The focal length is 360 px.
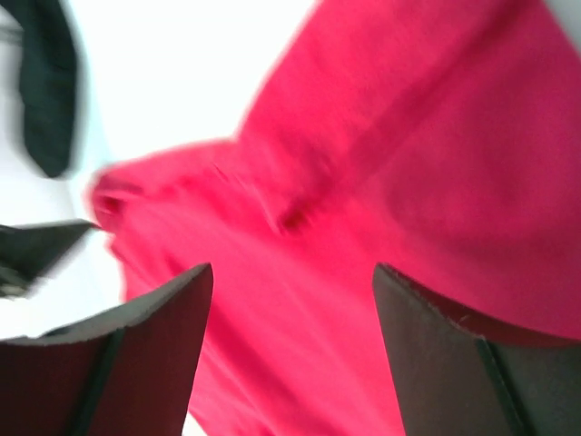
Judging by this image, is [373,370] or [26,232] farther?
[26,232]

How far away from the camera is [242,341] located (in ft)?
0.985

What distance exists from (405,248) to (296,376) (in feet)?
0.514

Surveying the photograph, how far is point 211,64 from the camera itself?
230 mm

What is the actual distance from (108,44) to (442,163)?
0.354 metres

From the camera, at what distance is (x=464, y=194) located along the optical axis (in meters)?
0.132

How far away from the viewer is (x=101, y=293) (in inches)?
25.48

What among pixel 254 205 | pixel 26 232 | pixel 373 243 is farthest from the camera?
pixel 26 232

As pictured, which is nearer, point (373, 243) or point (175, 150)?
point (373, 243)

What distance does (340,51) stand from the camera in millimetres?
153

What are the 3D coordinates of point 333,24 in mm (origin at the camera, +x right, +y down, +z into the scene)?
(17, -84, 151)

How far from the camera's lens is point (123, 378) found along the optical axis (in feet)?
0.252

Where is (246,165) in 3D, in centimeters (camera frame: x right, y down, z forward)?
(-2.9, -3.3, 21.7)

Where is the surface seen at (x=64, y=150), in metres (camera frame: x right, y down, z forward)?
(-0.336, -0.102, 0.512)

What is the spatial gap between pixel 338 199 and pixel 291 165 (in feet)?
0.102

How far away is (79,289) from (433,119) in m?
0.672

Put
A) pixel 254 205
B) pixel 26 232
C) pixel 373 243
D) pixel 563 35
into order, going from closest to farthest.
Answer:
pixel 563 35
pixel 373 243
pixel 254 205
pixel 26 232

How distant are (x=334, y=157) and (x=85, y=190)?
54.9 cm

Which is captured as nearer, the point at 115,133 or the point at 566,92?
the point at 566,92

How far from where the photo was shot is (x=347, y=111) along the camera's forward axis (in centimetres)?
16.1

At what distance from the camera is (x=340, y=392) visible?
0.757 feet

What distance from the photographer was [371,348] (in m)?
0.196

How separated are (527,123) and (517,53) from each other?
21 mm
